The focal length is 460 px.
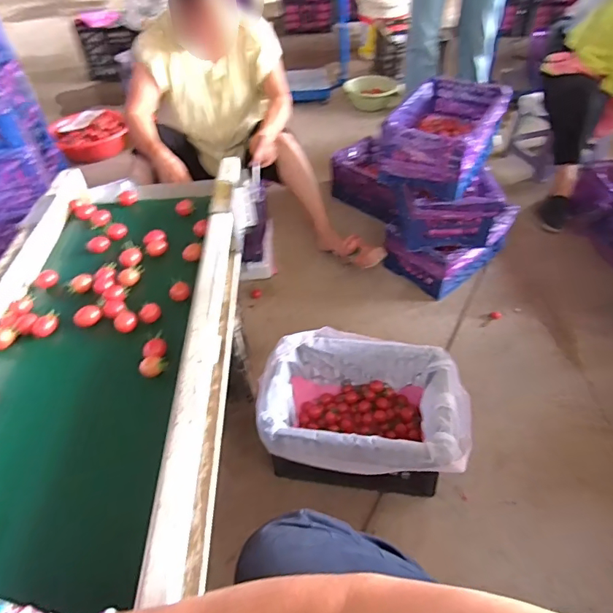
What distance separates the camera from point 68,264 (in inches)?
33.16

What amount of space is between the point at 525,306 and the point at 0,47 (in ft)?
6.586

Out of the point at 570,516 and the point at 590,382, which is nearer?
the point at 570,516

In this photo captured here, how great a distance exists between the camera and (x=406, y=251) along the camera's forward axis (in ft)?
4.607

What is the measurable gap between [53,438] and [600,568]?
992 millimetres

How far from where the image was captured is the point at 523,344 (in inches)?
50.03

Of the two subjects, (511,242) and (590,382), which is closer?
(590,382)

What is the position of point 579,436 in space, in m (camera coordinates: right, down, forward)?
(0.648, 0.307, 1.066)

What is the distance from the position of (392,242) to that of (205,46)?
845 millimetres

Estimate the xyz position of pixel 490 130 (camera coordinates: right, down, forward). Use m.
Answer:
(0.481, -0.460, 1.172)

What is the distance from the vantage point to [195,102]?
1.535 meters

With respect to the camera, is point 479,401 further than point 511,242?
No

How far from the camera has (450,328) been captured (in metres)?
1.333

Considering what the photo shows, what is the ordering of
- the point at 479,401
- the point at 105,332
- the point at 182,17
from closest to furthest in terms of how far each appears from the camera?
the point at 105,332 < the point at 479,401 < the point at 182,17

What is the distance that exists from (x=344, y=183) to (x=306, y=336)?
887 millimetres

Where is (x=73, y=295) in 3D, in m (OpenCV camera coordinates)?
(-0.380, -0.018, 0.753)

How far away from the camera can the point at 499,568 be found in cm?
82.3

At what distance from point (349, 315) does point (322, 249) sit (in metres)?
0.279

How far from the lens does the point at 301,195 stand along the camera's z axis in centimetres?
152.9

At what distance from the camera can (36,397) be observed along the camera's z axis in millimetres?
651

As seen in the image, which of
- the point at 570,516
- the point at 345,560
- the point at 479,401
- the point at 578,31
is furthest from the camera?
the point at 578,31

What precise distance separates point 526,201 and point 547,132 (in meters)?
0.430

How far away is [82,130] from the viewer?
2205mm
